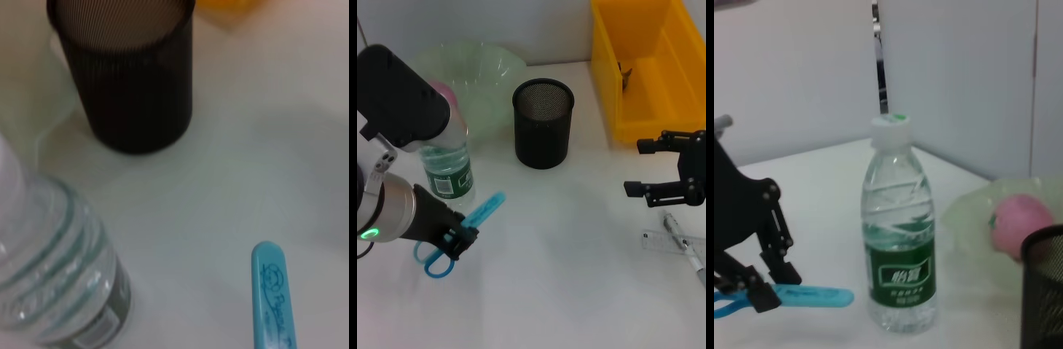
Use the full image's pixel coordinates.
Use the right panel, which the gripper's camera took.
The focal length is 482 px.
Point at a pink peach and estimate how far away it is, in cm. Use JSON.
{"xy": [1019, 225], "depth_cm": 47.5}
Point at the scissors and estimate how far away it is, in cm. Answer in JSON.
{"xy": [809, 298], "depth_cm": 35.9}
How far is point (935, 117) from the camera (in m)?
0.80
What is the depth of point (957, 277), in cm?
48.3
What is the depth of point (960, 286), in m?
0.47
